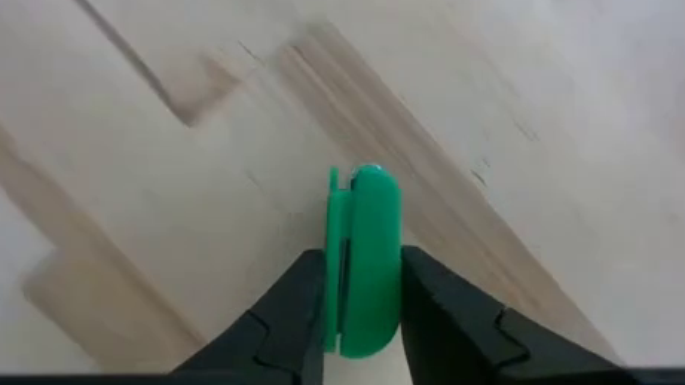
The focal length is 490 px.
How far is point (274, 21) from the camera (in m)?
0.117
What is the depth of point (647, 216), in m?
0.120
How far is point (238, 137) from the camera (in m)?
0.118
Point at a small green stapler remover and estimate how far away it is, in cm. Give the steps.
Position in the image: (364, 217)
Endpoints: (359, 359), (366, 166)
Size in pixels = sqrt((366 - 359)**2 + (359 - 166)**2) = 193 px
True size ~ 4.0 cm
Distance = focal length * true size / size in pixels = 490 * 4.0 / 193 = 10.2 cm
